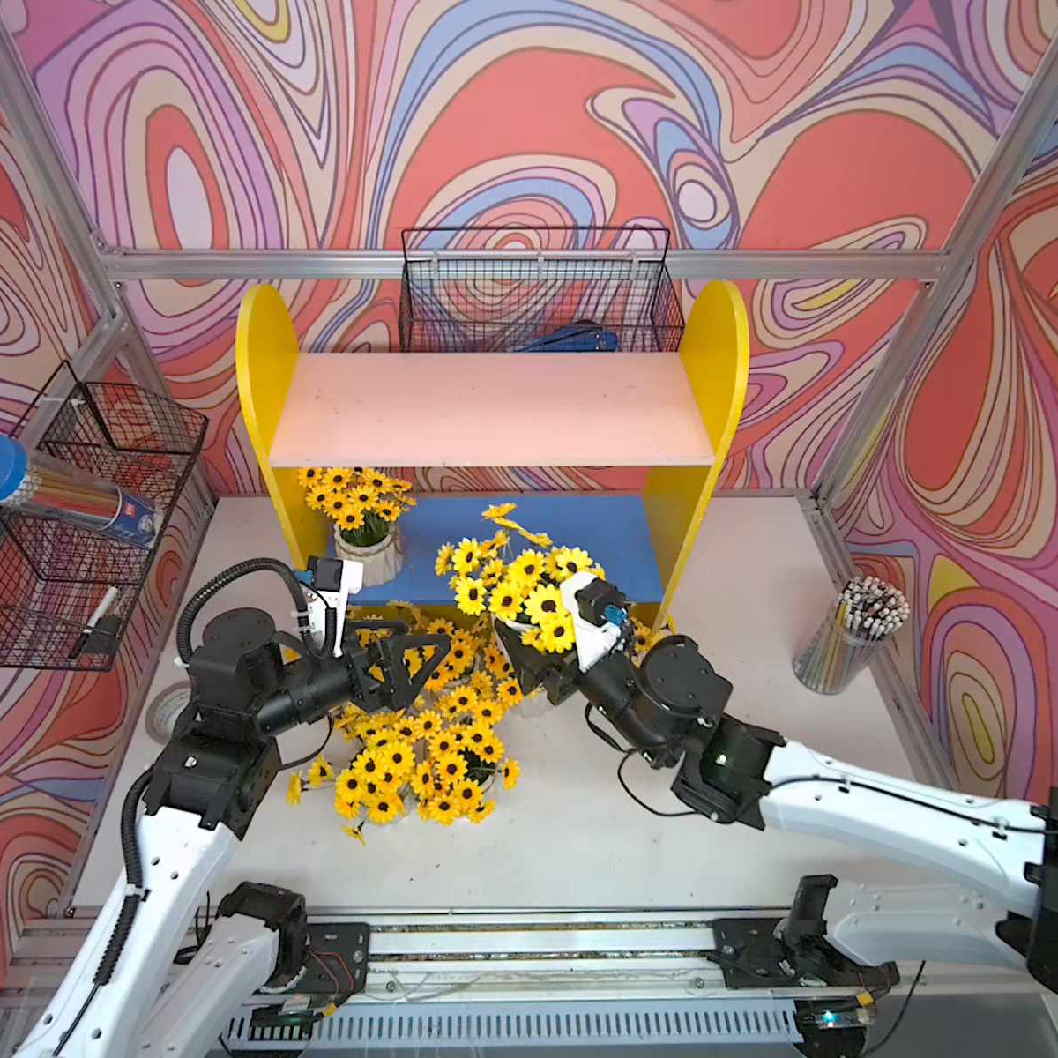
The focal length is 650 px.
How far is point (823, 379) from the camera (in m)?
1.086
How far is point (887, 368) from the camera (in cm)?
104.7
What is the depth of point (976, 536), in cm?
88.0
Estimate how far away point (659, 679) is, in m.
0.527
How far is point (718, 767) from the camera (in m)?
0.556
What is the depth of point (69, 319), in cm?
86.7
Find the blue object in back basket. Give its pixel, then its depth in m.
(587, 337), 0.898 m
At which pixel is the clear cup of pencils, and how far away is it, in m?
(863, 616), 0.837 m
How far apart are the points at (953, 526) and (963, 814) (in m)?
0.617
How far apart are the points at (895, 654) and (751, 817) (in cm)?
69.1
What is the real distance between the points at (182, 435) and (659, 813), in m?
0.771
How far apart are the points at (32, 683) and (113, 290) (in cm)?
54.5
